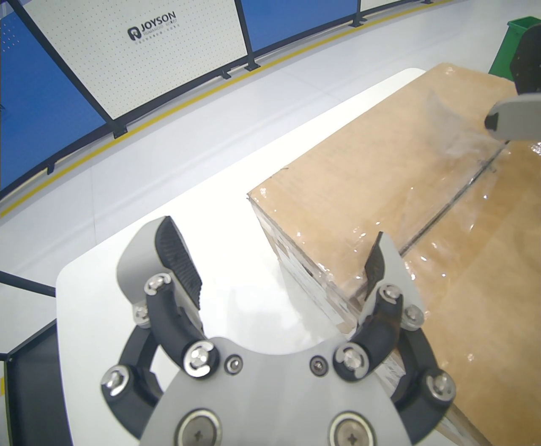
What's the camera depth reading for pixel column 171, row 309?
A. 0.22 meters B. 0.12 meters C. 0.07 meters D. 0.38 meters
C. 0.07 meters
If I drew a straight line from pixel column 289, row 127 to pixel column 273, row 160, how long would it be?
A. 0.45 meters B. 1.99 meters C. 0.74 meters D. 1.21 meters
D. 1.21 meters
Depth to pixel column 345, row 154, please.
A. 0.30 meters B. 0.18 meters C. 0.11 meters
B. 0.18 meters
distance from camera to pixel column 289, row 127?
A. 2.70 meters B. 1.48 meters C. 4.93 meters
B. 1.48 meters
